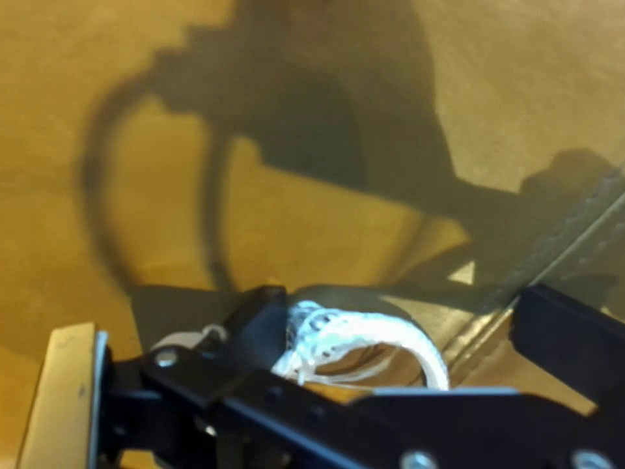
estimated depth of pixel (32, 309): 0.133 meters
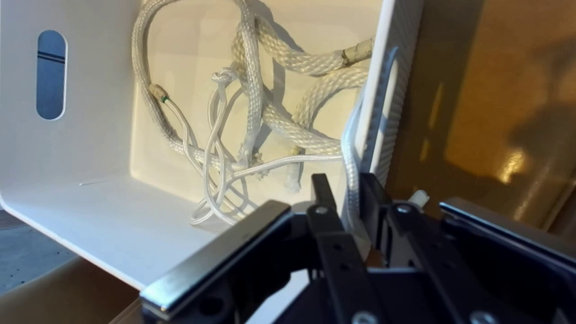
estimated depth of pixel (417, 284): 0.086 meters
